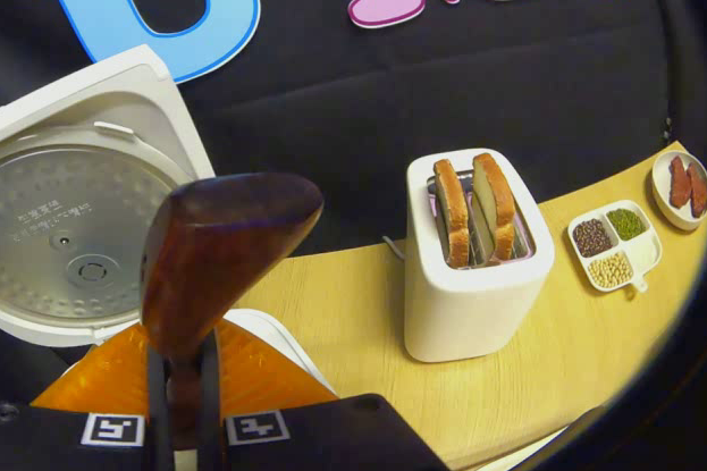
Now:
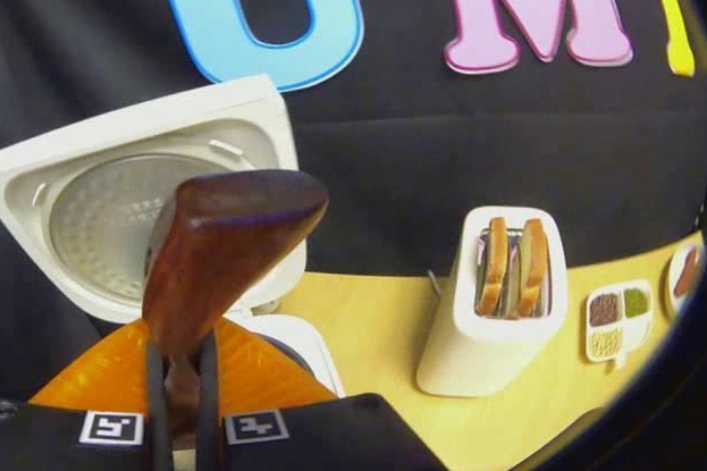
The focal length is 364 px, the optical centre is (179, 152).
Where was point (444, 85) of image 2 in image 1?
[352, 44]
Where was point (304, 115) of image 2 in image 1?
[213, 100]
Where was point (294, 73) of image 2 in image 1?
[196, 58]
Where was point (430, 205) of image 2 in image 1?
[368, 167]
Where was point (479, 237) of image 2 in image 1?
[427, 187]
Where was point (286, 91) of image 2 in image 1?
[190, 77]
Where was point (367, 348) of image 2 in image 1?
[341, 330]
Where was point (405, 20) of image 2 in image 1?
out of view
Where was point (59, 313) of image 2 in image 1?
[17, 351]
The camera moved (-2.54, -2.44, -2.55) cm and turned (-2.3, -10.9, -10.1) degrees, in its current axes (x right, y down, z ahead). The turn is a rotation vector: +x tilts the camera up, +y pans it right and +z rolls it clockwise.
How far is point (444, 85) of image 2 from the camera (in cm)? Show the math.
Same point in image 1: (352, 44)
Lens distortion: too large to triangulate
Depth by eye: about 41.3 cm
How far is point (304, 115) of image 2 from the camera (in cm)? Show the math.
Same point in image 1: (213, 100)
Lens distortion: too large to triangulate
Depth by eye: about 55.5 cm
